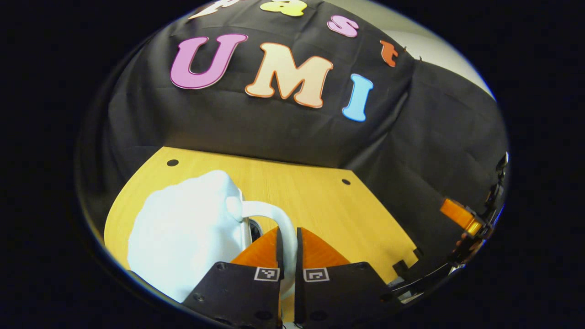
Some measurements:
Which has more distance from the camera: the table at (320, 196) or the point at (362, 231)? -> table at (320, 196)
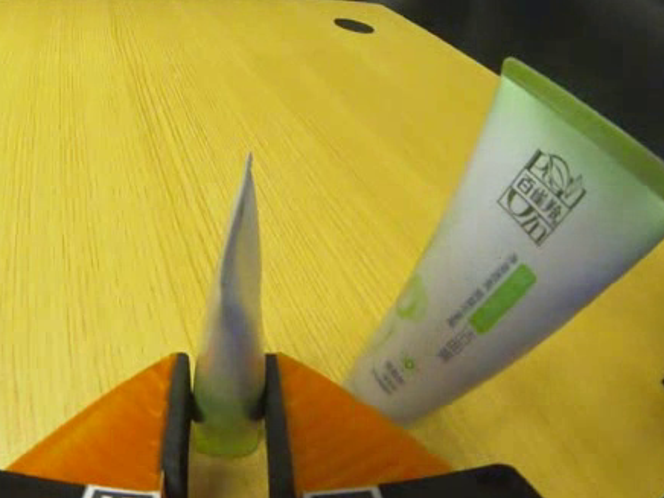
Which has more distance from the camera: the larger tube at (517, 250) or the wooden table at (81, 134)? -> wooden table
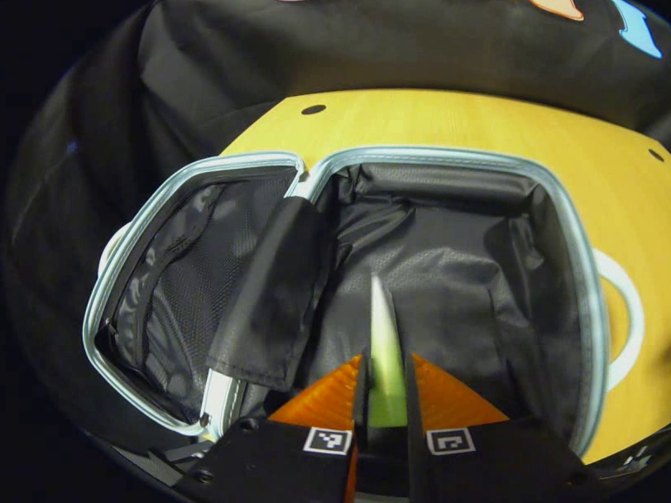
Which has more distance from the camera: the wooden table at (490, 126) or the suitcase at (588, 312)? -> wooden table
